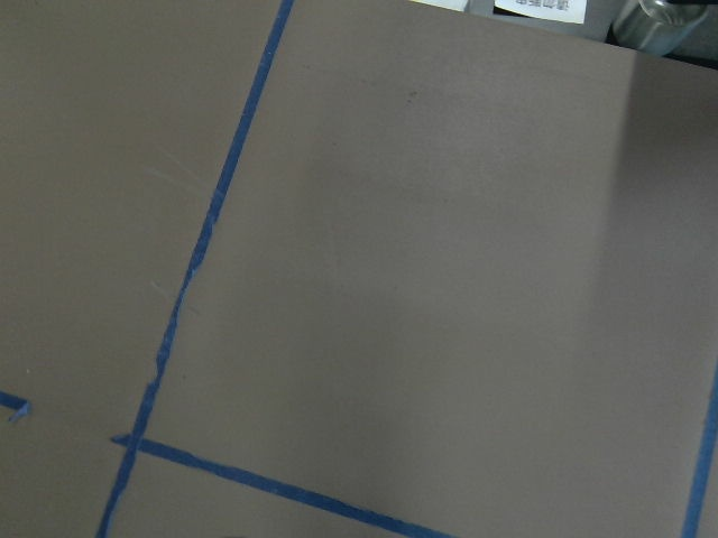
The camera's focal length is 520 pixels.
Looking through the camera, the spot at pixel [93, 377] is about 40.0 cm away.
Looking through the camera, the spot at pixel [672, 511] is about 36.3 cm away.
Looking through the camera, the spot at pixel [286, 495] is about 38.0 cm away.
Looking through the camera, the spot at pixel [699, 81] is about 40.5 cm away.
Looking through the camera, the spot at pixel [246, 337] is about 39.8 cm away.
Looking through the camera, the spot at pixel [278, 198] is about 41.3 cm away.
